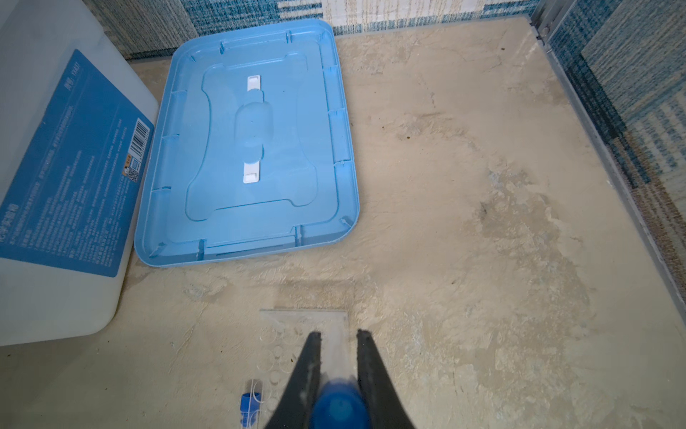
Depth estimate for the spot at <200, 238>, please.
A. 4.1 inches
B. 6.6 inches
C. 16.7 inches
D. 10.5 inches
Answer: D
Depth estimate for the spot at <281, 277>, please.
A. 14.8 inches
B. 9.9 inches
Answer: B
Depth estimate for the spot at <109, 407>, please.
A. 4.0 inches
B. 1.9 inches
C. 8.7 inches
Answer: C
